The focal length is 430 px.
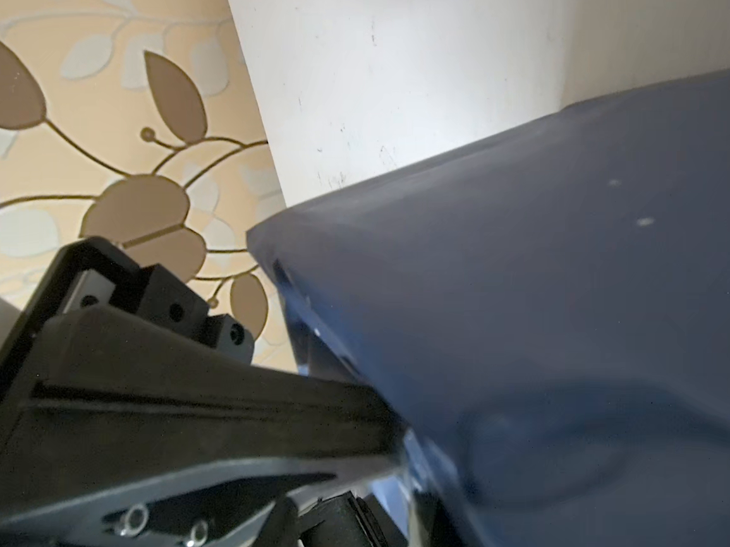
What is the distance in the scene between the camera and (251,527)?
0.362 ft

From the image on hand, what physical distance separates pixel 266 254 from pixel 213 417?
0.063m

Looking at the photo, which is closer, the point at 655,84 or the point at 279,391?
the point at 279,391

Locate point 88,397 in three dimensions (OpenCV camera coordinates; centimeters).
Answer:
(-5.9, 2.5, 8.9)

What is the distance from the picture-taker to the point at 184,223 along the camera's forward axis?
0.615 metres

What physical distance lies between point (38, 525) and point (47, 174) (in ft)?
1.880

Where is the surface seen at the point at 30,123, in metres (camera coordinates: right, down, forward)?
(-0.403, -0.168, 0.501)

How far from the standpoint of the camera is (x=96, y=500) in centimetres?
8.0

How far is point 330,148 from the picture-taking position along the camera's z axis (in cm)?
38.0

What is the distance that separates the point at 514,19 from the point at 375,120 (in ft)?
0.427

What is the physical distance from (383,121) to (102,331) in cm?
23.2

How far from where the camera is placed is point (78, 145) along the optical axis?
528 mm

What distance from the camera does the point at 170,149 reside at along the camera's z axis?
58.3cm

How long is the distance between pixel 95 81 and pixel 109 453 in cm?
58.5

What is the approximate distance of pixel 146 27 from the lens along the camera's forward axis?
0.535 m

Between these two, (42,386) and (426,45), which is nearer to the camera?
(42,386)

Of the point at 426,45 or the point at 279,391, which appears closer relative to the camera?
the point at 279,391

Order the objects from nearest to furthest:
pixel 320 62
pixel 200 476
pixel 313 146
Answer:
1. pixel 200 476
2. pixel 320 62
3. pixel 313 146

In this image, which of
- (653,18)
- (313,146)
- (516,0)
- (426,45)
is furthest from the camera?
(313,146)

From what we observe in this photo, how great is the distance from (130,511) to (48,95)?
0.581 metres

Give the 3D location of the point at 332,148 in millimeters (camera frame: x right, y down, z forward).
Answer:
(-29, -103, 377)

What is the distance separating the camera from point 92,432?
84 mm

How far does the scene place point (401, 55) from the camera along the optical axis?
0.810ft
